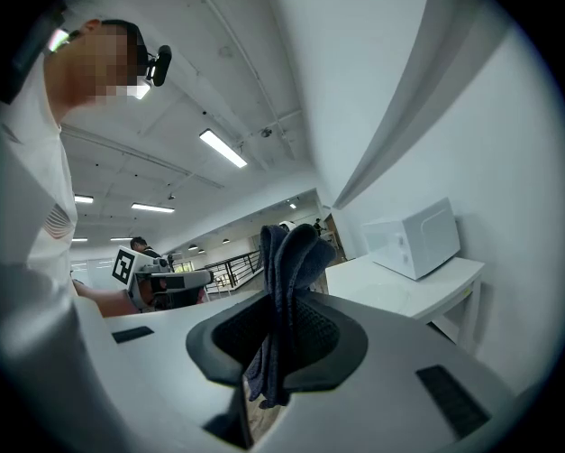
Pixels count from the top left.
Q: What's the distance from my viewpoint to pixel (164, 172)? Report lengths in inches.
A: Depth: 104.7 inches.
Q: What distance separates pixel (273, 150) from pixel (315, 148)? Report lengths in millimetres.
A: About 1330 millimetres, straight-line.
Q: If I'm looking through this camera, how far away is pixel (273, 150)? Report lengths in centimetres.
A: It's about 319.9 centimetres away.
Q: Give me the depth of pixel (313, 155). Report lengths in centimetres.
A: It's about 289.4 centimetres away.
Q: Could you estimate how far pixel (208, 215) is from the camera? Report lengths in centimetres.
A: 433.1 centimetres from the camera.
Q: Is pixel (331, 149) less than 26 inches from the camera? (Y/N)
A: N
